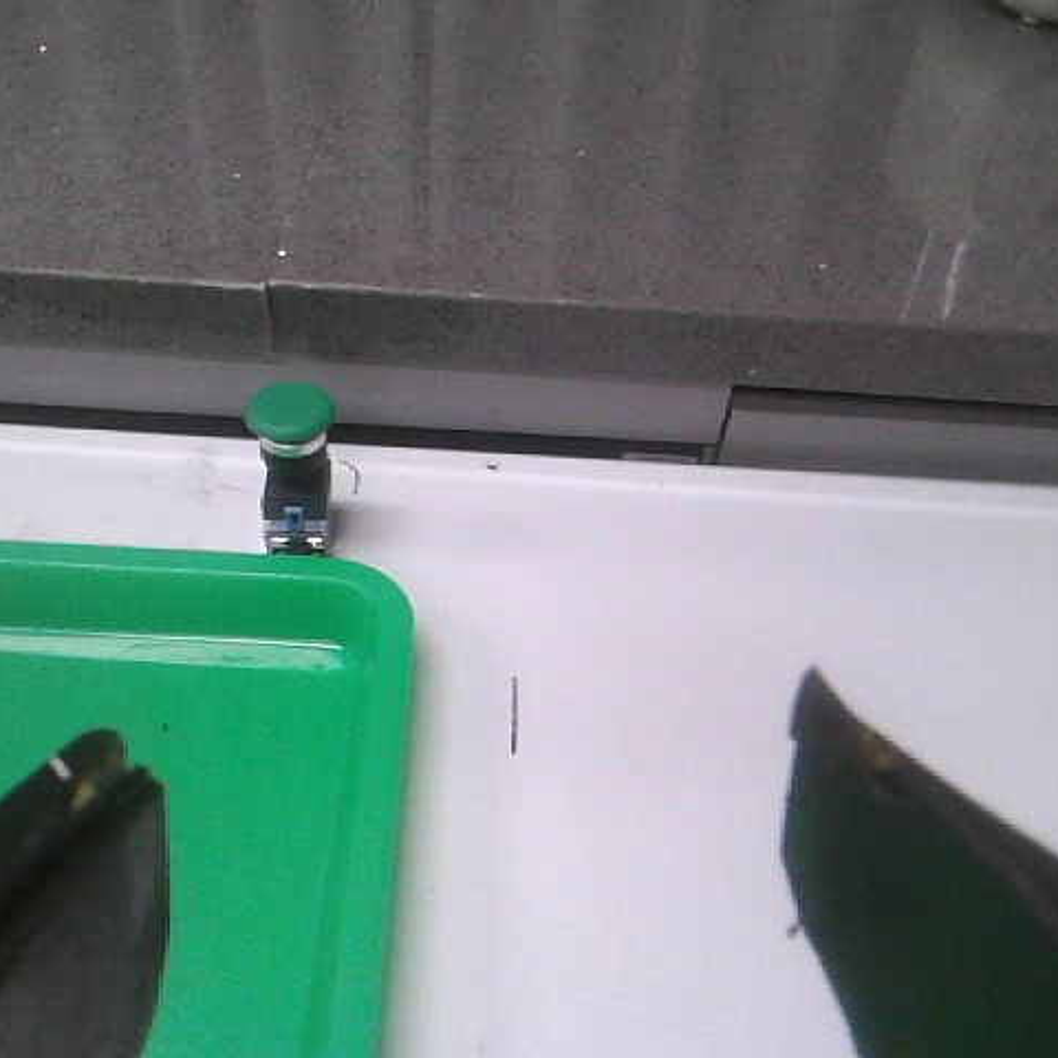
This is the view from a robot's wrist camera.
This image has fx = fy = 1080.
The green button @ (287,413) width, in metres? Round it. 0.04 m
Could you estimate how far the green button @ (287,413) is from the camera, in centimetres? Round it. 46 cm
